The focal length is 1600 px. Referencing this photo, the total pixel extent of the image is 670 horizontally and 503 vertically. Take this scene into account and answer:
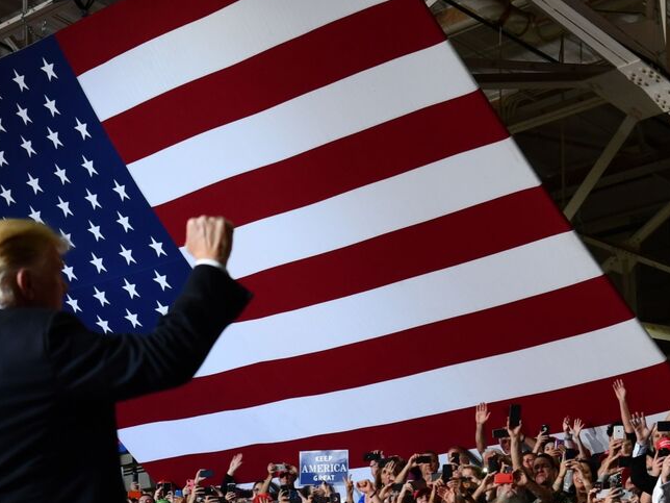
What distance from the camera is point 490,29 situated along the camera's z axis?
13.3m

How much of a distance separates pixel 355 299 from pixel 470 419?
1080 millimetres

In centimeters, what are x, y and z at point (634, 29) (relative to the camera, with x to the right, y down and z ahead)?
(180, -133, 955)

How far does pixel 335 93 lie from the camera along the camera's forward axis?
977 centimetres

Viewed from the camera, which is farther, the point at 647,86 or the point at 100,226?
the point at 100,226

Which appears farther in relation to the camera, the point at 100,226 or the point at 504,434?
the point at 100,226

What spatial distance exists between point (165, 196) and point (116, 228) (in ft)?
2.07

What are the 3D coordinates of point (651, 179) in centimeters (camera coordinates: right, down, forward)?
(335, -76, 1677)

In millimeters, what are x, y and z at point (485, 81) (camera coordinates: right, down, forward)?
(968, -1092, 10258)

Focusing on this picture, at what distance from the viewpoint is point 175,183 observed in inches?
429

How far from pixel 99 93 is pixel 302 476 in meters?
2.96

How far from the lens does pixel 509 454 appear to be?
9153 mm

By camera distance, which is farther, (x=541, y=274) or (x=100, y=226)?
(x=100, y=226)

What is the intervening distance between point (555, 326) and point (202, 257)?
7.71m

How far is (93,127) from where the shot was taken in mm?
11228

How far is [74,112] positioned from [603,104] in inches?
207

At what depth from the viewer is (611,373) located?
9732mm

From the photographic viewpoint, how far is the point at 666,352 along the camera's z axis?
60.5 ft

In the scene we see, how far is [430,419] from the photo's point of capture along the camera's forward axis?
10.5 meters

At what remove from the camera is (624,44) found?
9380 mm

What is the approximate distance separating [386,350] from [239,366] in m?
1.29
